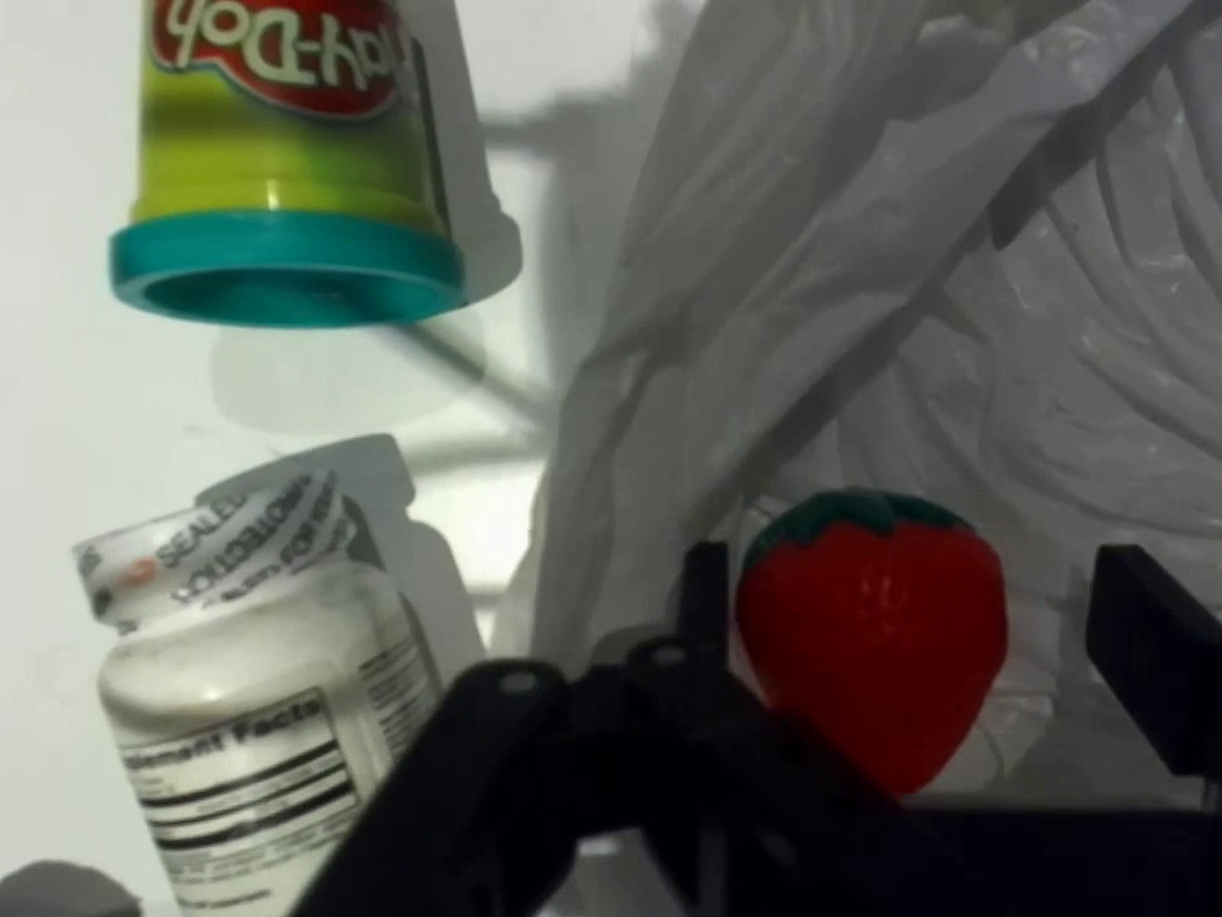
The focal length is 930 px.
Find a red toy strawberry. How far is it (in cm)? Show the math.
Position in the image: (873, 637)
Edge pixels: (762, 531), (983, 701)
Size in the image = √((983 − 762)² + (701 − 531)²) = 279 px
Physical size ≈ 4.5 cm
Distance from the camera = focal length × physical size / size in the image = 930 × 4.5 / 279 = 15.0 cm
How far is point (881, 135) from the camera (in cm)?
16.2
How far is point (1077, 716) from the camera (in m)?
0.181
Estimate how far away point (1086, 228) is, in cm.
17.2
